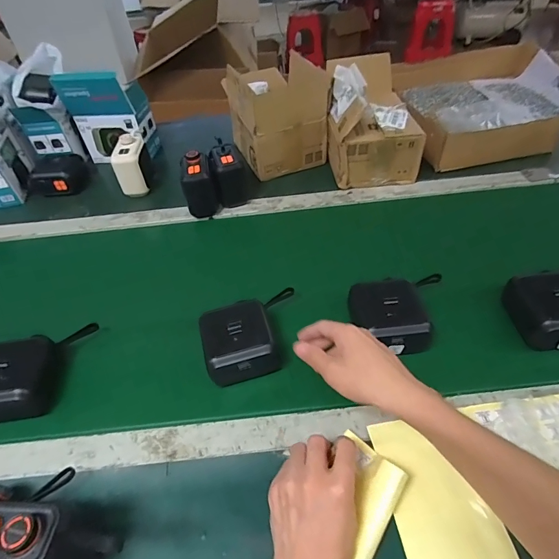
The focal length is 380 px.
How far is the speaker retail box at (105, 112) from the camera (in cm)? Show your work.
Edges: (52, 76), (154, 157)
Actual size: about 29.0 cm
Size in the image = sqrt((154 - 52)^2 + (157 - 76)^2) = 130 px
Distance from the camera = focal length * actual size / size in the image = 380 * 29.0 / 130 = 84.8 cm
